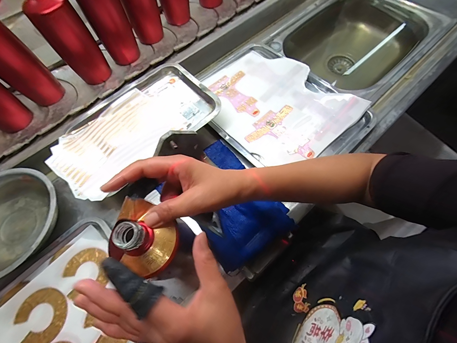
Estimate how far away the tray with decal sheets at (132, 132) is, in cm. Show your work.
Opposite edges: (63, 179), (197, 79)
Real size ≈ 34.6 cm
Size in pixels = √((197 − 63)² + (179 − 79)²) = 167 px
Focal length ≈ 210 px
Depth = focal length × real size ÷ size in pixels = 210 × 34.6 ÷ 167 = 43.5 cm
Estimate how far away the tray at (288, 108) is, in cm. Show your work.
Opposite edges: (210, 74), (346, 153)
Real size ≈ 36.9 cm
Size in pixels = √((346 − 210)² + (153 − 74)²) = 157 px
Depth = focal length × real size ÷ size in pixels = 210 × 36.9 ÷ 157 = 49.4 cm
